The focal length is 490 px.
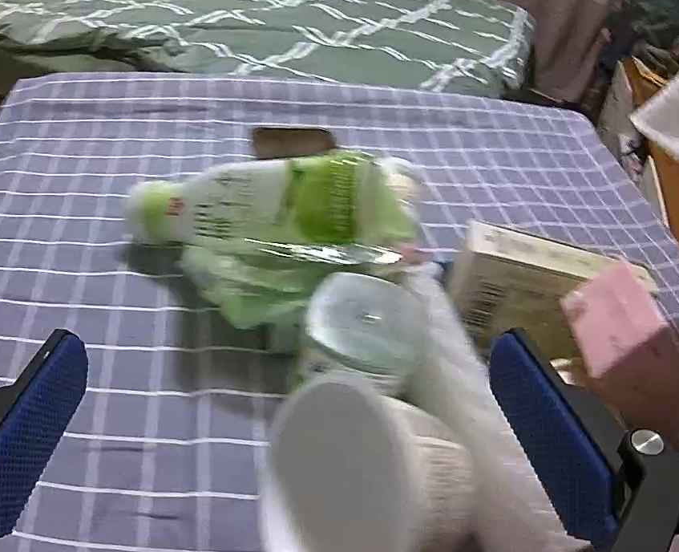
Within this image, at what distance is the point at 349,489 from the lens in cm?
16.9

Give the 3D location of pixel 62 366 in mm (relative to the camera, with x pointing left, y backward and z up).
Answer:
(57, -91, -21)

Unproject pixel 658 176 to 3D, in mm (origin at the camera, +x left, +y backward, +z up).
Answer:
(-763, -976, 199)

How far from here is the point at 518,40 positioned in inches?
60.85

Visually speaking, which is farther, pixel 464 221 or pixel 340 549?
pixel 464 221

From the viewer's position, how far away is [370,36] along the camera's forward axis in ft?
4.000

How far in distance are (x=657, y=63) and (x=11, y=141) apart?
89.07 inches

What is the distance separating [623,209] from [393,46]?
93.1 centimetres

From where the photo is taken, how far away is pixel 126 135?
0.395 meters

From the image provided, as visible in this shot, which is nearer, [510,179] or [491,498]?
[491,498]

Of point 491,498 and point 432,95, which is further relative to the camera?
point 432,95

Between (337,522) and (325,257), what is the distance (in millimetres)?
121

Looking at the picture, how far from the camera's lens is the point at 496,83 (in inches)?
44.82

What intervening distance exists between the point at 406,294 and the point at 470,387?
0.171 ft

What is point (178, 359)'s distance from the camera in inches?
9.87

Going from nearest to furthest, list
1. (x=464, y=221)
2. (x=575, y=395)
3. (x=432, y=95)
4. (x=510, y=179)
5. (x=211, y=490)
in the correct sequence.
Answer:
1. (x=575, y=395)
2. (x=211, y=490)
3. (x=464, y=221)
4. (x=510, y=179)
5. (x=432, y=95)

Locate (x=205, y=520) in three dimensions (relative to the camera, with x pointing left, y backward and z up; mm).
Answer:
(54, -192, -109)

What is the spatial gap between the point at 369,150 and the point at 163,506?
34.8 centimetres

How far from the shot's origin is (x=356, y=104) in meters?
0.469

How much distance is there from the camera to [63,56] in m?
1.037

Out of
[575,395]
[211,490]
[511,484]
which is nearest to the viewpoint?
[575,395]

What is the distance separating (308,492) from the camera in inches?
7.42

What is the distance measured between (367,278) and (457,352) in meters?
0.051
